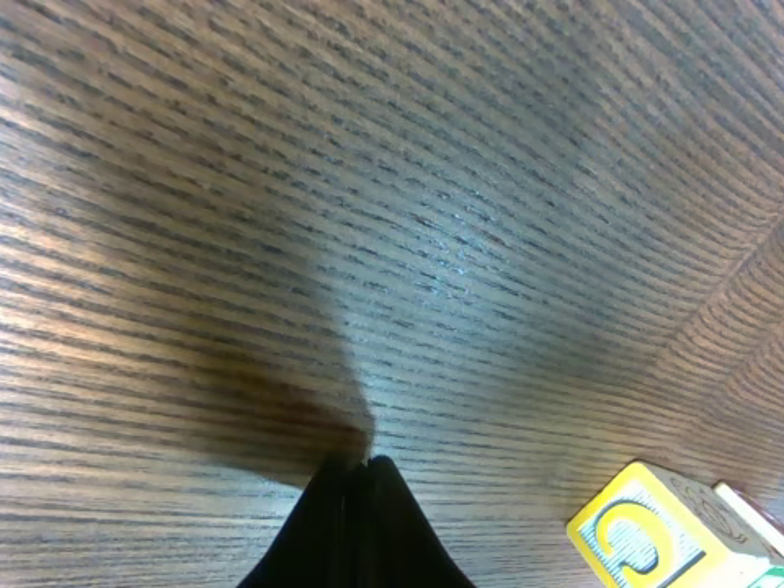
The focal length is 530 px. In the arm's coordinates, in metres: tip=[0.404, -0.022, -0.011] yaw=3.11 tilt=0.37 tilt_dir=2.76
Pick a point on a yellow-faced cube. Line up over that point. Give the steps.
Yellow-faced cube: at (659, 536)
Where the gripper would land: (349, 464)
Gap right in the image ≈ 0.075 m
Gap up in the image ≈ -0.040 m
Image right, in the arm's axes = (cos(yaw), sin(yaw)) = (cos(3.11), sin(3.11)) = (-1.000, 0.032)
Image up, in the arm's axes = (-sin(yaw), cos(yaw)) = (-0.032, -1.000)
Move = gap right × image right + gap up × image up = 0.075 × (-1.000, 0.032) + (-0.040) × (-0.032, -1.000) = (-0.074, 0.042) m
Target = tip + move = (0.404, -0.022) + (-0.074, 0.042) = (0.330, 0.020) m
Length of the move = √((-0.074)² + 0.042²) = 0.085 m
Lined up to begin with (within 0.02 m)? 0.085 ≥ 0.02, so no
